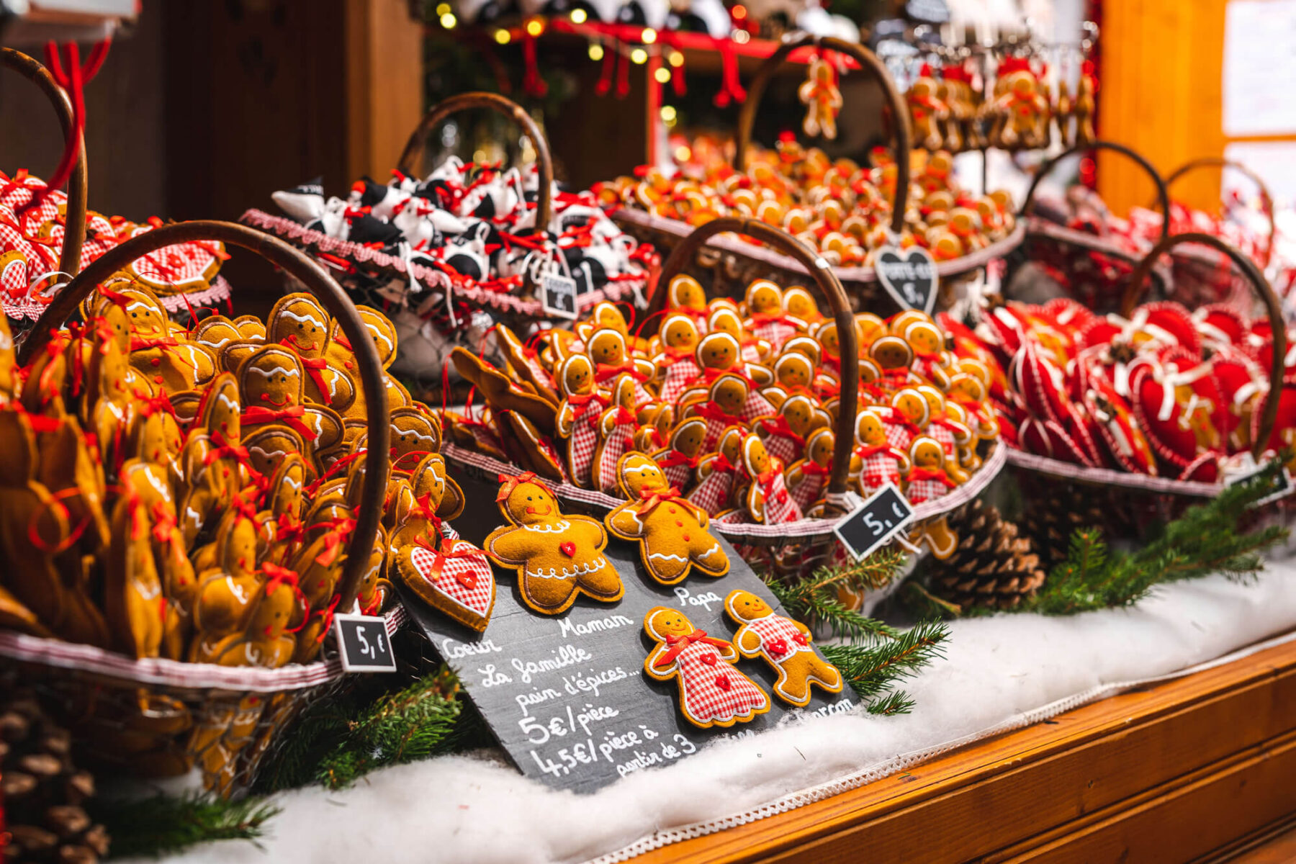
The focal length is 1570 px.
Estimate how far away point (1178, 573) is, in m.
1.51
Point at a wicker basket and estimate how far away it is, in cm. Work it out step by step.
Pixel: (803, 533)
Opposite edges: (448, 447), (958, 505)
Size in the image = √((958 − 448)² + (505 − 447)²) = 513 px
Actual size ≈ 42.1 cm
Distance = focal length × actual size ÷ size in the image = 1570 × 42.1 ÷ 513 = 128.8 cm
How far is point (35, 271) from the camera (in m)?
1.21
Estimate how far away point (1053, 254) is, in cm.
206.6
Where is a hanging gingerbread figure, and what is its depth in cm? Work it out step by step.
Pixel: (701, 671)
Opposite edges: (647, 617), (749, 721)
Size in the image = √((749 − 647)² + (721 − 617)²) = 146 px
Actual size ≈ 10.6 cm
Distance = focal length × actual size ÷ size in the image = 1570 × 10.6 ÷ 146 = 114.0 cm
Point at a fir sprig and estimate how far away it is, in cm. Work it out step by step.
Pixel: (1163, 556)
Opposite edges: (1015, 610), (1276, 486)
Size in the image = √((1276 − 1015)² + (610 − 486)²) = 289 px
Actual size ≈ 28.1 cm
Distance = focal length × actual size ÷ size in the image = 1570 × 28.1 ÷ 289 = 152.7 cm
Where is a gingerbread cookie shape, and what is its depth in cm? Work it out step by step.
Pixel: (550, 548)
Opposite edges: (499, 489), (602, 601)
Size in the image = √((602 − 499)² + (601 − 489)²) = 152 px
Actual size ≈ 11.3 cm
Distance = focal length × actual size ÷ size in the image = 1570 × 11.3 ÷ 152 = 116.7 cm
